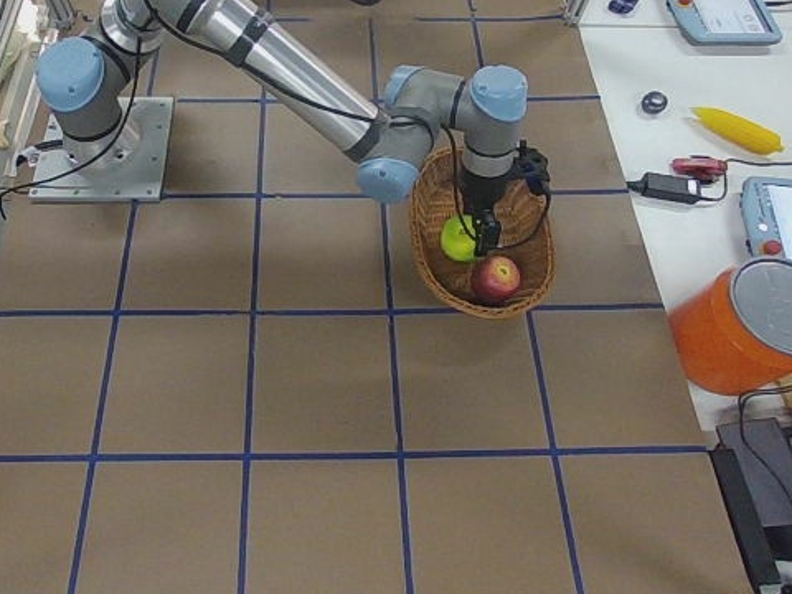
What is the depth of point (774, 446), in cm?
93.6
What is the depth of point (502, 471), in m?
0.93
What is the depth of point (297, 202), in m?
1.18
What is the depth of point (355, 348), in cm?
103.3
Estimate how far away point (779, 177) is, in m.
1.26
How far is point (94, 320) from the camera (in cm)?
105.8
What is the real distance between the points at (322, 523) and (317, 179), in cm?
61.4
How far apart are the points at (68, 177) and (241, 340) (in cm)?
48.1
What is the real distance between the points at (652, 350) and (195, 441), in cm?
77.0
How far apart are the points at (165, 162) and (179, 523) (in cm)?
65.7
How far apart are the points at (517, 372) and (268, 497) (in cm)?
44.8
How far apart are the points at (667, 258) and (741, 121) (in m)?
0.39
